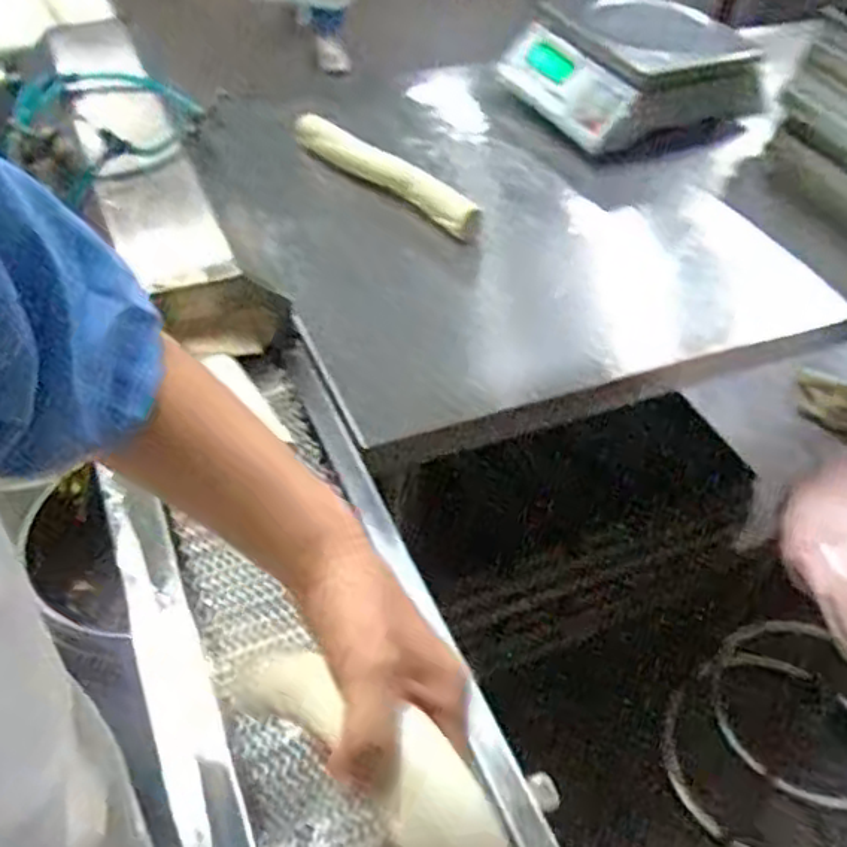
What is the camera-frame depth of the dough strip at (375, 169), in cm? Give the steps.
Edges: (295, 120), (478, 227)
Physical span across the view ≈ 28.3 cm
Apparent span = √((478 - 295)² + (227 - 120)²) = 212 px
Focal length ≈ 860 px
Depth = focal length · physical span / apparent span = 860 · 28.3 / 212 = 114.8 cm
